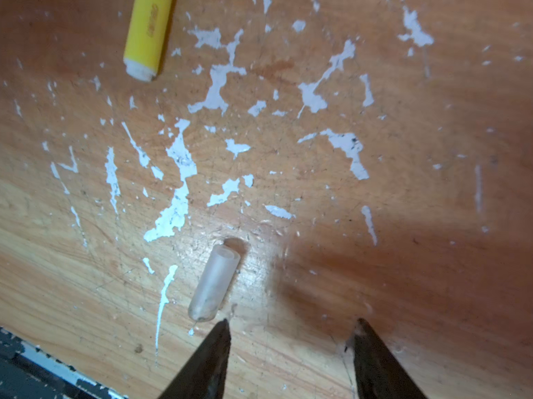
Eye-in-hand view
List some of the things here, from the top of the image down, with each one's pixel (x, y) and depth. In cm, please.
yellow glue stick: [144, 45], 12.2 cm
translucent plastic tube: [218, 273], 11.9 cm

